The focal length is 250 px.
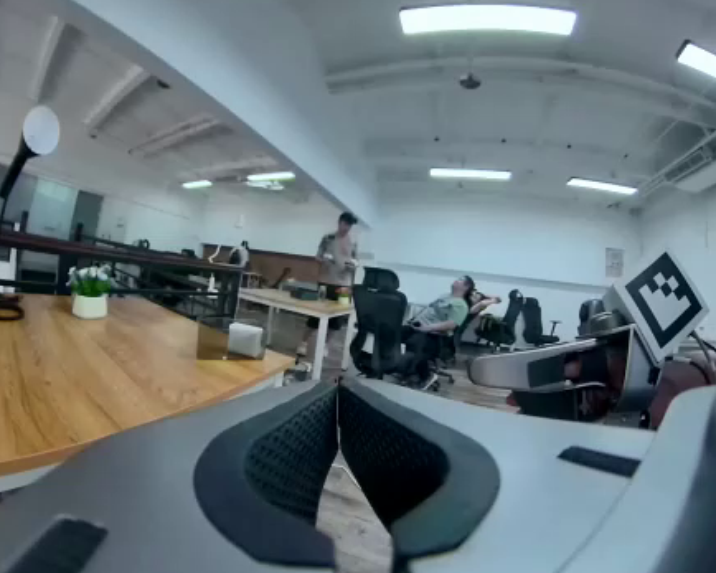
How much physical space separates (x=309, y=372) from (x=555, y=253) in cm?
497.7

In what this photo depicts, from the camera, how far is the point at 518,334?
4.53 m

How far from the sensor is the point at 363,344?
80.26 inches

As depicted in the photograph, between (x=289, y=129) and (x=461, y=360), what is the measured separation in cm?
383.2

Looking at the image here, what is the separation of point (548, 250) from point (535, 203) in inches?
37.44

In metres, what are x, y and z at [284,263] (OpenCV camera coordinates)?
(-1.672, -0.514, 5.542)

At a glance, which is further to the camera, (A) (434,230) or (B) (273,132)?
(A) (434,230)

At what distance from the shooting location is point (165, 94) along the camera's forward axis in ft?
8.94

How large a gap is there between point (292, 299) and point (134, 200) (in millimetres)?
6152

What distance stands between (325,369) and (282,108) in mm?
2790

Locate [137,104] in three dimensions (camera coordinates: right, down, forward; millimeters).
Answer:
(-4022, -3277, 2852)

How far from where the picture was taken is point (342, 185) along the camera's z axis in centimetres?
351.6

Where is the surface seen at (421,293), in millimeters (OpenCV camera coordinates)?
(1278, 143, 5043)

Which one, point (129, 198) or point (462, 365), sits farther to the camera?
point (129, 198)

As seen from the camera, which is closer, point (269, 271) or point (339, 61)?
point (339, 61)

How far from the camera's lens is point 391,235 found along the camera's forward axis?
520.0 centimetres

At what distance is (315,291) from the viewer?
8.672 feet

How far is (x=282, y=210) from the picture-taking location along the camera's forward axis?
220.40 inches

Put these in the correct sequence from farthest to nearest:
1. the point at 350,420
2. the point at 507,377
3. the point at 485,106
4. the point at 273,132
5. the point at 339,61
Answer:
1. the point at 485,106
2. the point at 339,61
3. the point at 273,132
4. the point at 507,377
5. the point at 350,420

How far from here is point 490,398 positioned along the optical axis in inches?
101.93

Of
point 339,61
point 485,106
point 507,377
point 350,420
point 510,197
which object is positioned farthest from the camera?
point 510,197

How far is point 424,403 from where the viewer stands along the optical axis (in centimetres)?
8.7

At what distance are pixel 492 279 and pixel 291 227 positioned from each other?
4.45m
